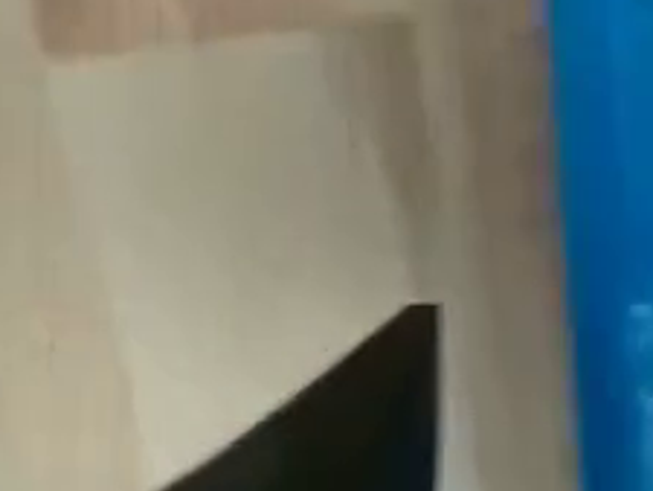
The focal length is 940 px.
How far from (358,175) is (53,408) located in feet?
0.168

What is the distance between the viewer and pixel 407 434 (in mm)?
81

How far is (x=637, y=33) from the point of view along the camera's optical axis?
111 mm

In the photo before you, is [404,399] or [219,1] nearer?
[404,399]

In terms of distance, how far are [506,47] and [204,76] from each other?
3.8 cm

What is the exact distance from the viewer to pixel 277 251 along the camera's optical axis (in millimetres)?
125

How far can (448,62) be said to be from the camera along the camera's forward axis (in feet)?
0.382

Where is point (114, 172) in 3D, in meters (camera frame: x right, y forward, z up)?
(-0.026, 0.122, 0.009)

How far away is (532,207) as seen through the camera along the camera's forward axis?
122mm

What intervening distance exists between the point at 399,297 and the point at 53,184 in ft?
0.150

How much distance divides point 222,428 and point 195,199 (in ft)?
0.107

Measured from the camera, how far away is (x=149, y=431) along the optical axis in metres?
0.134

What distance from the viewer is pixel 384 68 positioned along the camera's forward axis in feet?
0.384

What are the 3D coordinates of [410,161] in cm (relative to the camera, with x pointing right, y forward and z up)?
(1.1, 12.1, 1.1)

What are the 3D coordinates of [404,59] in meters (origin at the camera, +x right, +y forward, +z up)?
(0.010, 0.117, 0.023)

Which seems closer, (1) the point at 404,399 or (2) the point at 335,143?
(1) the point at 404,399

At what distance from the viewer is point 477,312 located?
0.418 feet

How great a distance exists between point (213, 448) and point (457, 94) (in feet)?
0.193

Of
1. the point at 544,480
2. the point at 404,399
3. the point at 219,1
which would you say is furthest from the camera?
the point at 544,480

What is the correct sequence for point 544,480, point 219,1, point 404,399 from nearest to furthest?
point 404,399 < point 219,1 < point 544,480

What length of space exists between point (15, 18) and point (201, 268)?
38mm

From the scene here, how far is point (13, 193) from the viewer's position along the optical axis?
0.405 feet
